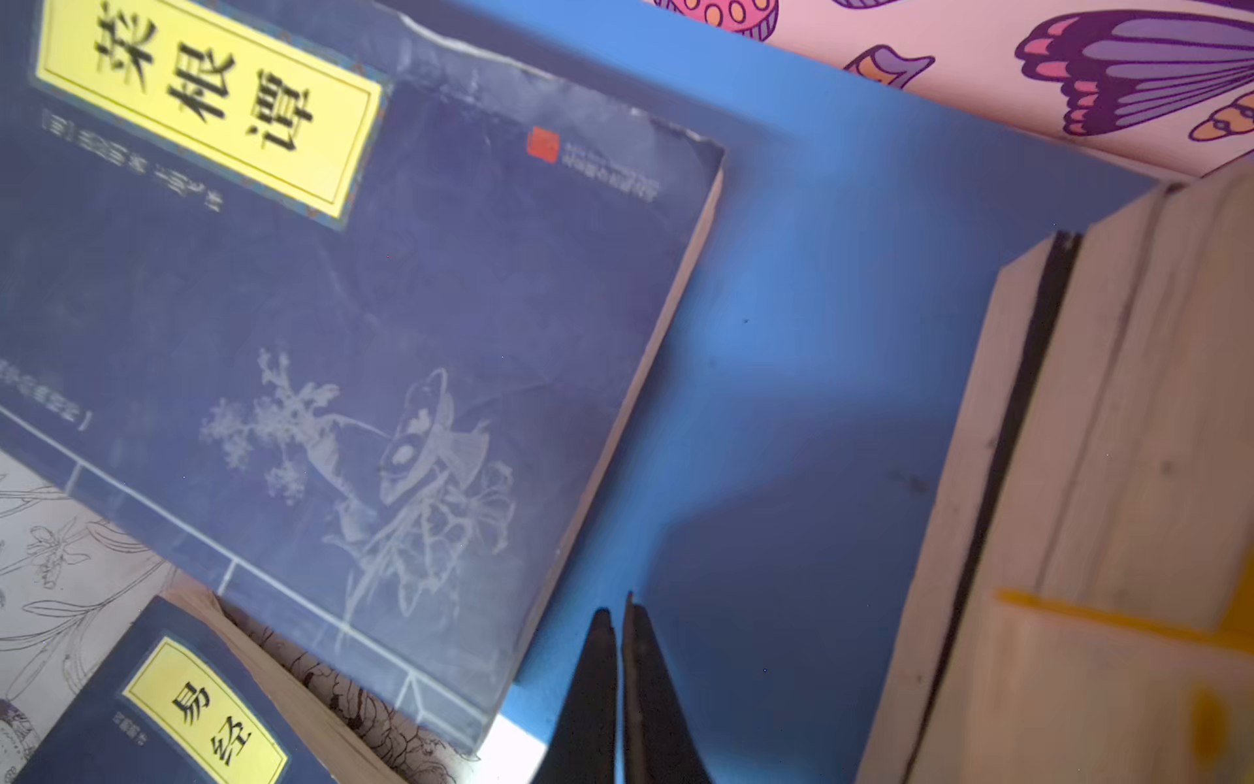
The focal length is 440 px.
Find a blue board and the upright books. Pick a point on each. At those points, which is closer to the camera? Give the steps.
Blue board: pixel (814, 285), depth ≈ 12.6 cm
Upright books: pixel (1119, 407), depth ≈ 7.4 cm
Depths: 7.4 < 12.6
Answer: upright books
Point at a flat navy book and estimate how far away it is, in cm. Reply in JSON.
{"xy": [340, 306], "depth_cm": 10.6}
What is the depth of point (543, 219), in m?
0.103
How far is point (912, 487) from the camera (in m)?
0.113
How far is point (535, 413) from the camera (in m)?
0.099
